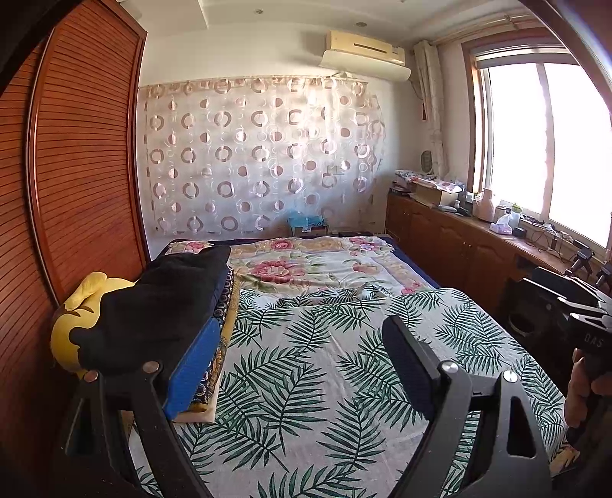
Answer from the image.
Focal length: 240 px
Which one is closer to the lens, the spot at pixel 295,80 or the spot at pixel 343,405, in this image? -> The spot at pixel 343,405.
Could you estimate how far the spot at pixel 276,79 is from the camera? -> 5.2 ft.
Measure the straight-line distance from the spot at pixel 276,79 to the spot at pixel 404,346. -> 7.1 ft.
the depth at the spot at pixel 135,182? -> 3.1 ft.
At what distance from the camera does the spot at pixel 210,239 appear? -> 6.7 ft.
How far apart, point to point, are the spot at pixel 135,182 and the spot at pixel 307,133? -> 4.7 ft.
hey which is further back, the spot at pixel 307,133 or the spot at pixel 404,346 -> The spot at pixel 307,133.
